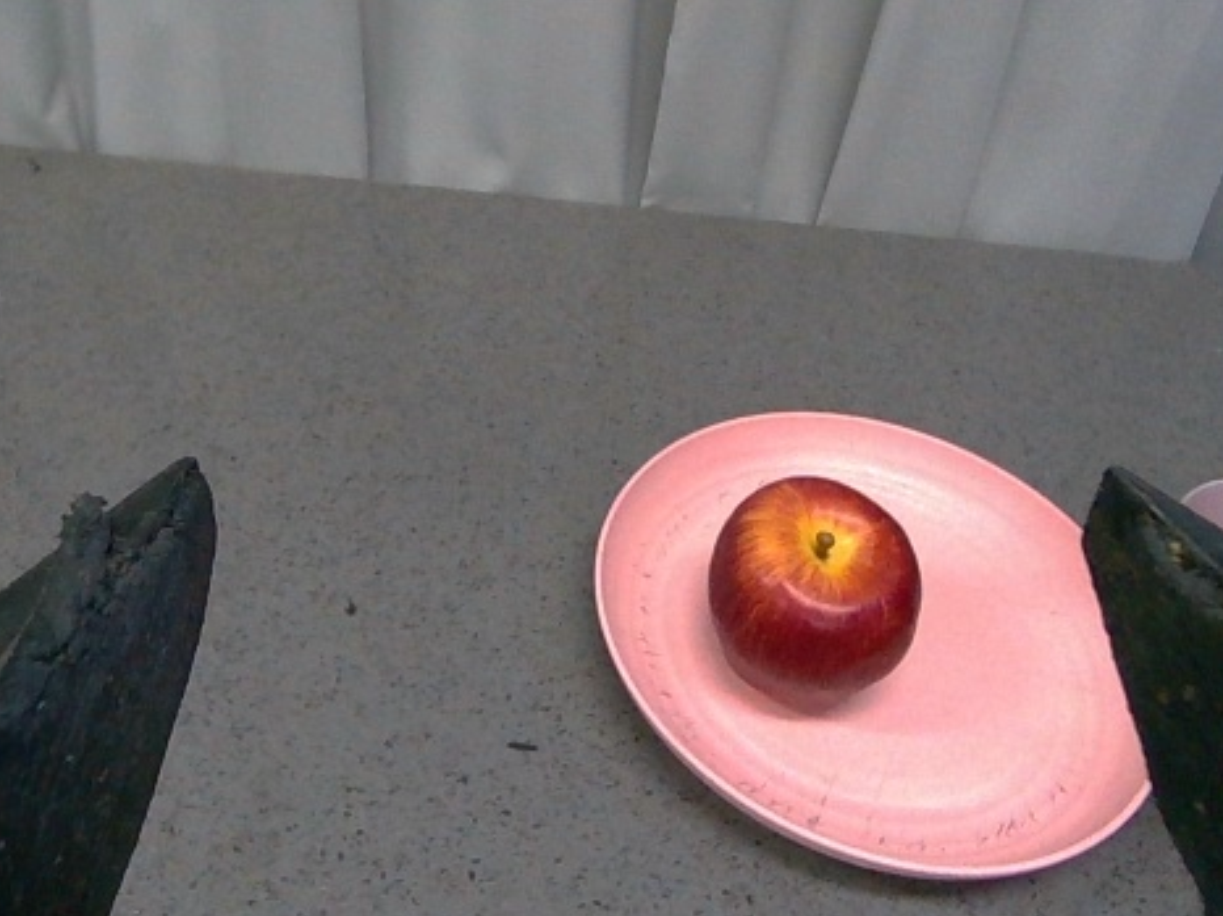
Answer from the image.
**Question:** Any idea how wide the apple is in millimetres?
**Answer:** ~77 mm.

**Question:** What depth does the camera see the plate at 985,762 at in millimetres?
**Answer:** ~391 mm.

